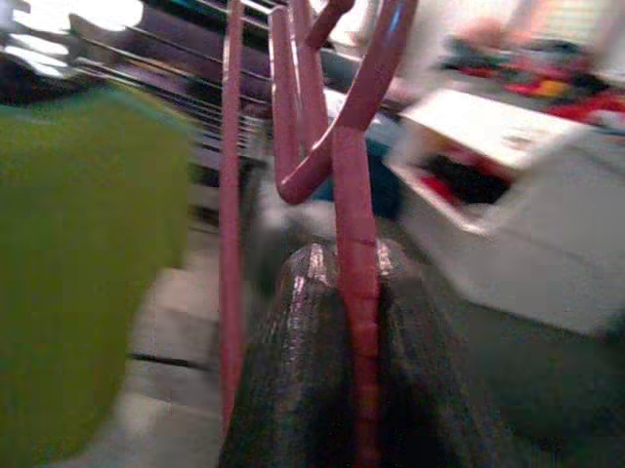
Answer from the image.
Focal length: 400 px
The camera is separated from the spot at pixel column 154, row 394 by 0.89 m.
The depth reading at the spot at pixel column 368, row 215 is 0.08 m.
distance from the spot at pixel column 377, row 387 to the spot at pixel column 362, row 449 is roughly 0.01 m
